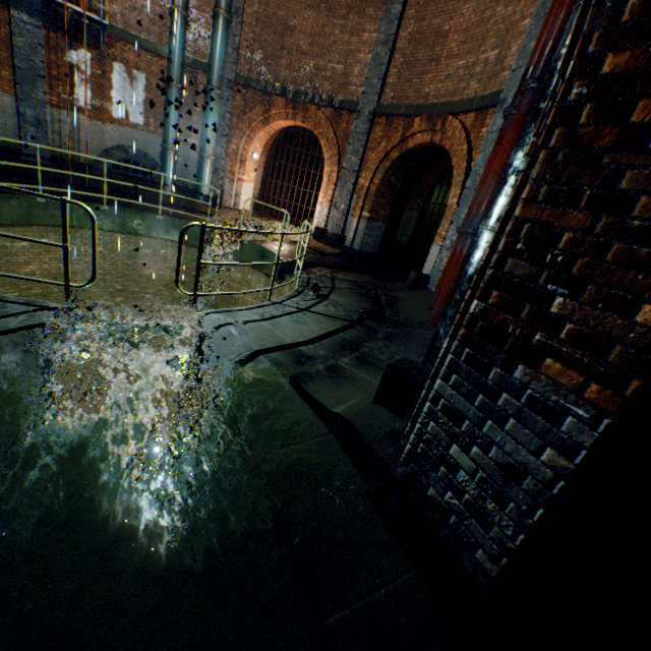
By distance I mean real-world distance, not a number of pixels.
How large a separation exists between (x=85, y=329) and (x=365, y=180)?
9.74 m

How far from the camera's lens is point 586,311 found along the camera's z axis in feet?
4.73

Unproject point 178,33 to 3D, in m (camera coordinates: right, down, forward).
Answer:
(-4.79, -9.53, 10.61)

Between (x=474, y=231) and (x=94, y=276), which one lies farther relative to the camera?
(x=474, y=231)

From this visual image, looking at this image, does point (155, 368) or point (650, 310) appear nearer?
point (650, 310)

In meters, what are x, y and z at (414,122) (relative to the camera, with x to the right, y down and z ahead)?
(2.62, -5.97, 9.58)

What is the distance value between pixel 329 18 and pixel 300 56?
1.38 m

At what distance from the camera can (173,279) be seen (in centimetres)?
1139

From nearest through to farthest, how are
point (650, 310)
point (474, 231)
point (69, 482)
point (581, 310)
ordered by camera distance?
point (650, 310) → point (581, 310) → point (69, 482) → point (474, 231)

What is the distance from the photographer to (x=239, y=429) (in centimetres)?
302

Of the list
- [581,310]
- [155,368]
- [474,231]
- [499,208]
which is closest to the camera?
[581,310]

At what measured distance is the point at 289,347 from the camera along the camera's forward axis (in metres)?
4.39

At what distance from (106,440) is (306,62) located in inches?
531

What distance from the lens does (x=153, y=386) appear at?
10.8 ft

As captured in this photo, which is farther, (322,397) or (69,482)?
(322,397)

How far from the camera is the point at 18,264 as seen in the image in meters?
8.70

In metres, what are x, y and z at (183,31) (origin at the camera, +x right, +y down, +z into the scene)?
(-4.67, -9.68, 10.70)

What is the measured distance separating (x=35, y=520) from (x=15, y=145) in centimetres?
1306

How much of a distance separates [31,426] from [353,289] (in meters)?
6.52

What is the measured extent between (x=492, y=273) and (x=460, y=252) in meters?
4.26

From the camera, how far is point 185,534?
2104 millimetres

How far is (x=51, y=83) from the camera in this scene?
1003cm

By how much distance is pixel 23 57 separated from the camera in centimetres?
928
